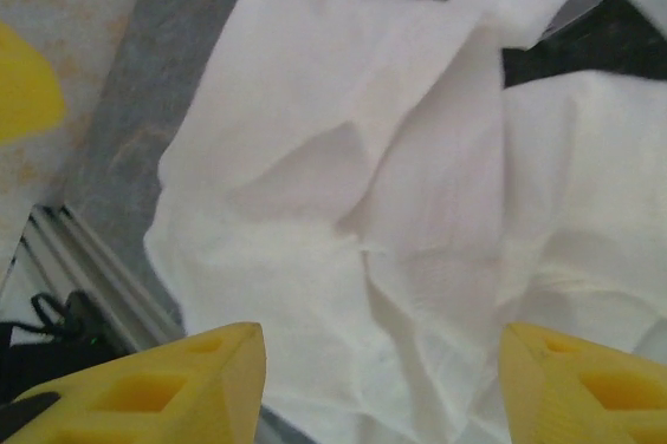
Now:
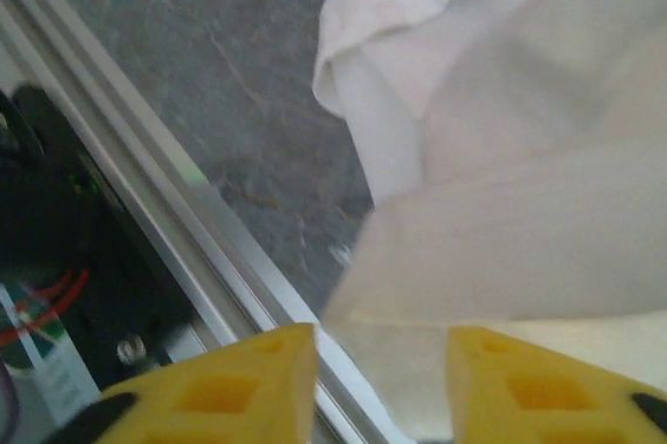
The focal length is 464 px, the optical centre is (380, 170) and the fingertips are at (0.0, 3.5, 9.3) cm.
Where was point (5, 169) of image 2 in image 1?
[54, 343]
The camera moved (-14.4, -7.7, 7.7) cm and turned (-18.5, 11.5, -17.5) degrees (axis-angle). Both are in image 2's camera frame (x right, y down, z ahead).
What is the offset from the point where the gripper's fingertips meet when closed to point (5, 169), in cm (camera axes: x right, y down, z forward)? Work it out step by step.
Match in image 1: (54, 343)
Lens distortion: small
Without the rotation = (54, 343) rotated by (18.5, -11.5, 17.5) degrees = (-115, 69)
Parallax in x = -115 − 5 = -120 px
Pixels from centre = -115 − 380 = -495 px
Depth = (focal length × move right − pixels from centre × move ahead) ÷ parallax = (464 × (-14.4) − (-495) × 7.7) ÷ (-120) = (-6681.6 − (-3811.5)) ÷ (-120) = -2870.1 ÷ (-120) = 23.9 cm
Right of the camera ≈ -19.6 cm
Down from the camera ≈ -0.1 cm
Offset = (right, down, depth) − fingertips = (-19.6, -0.1, 23.9) − (0.0, 3.5, 9.3) = (-19.6, -3.6, 14.6) cm
Would the fingertips close on that exact spot? no
